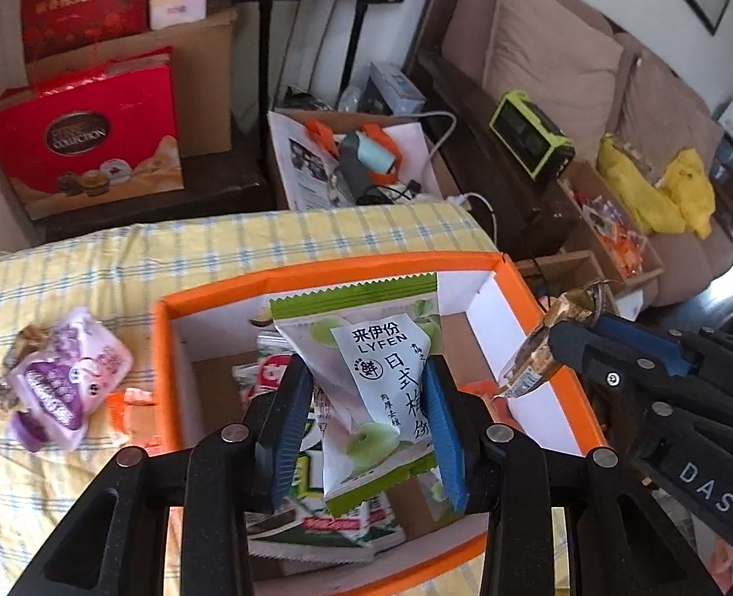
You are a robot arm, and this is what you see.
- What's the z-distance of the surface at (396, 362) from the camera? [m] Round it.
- ~0.12m.
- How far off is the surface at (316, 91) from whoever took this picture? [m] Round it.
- ~0.91m.
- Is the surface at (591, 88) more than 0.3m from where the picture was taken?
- Yes.
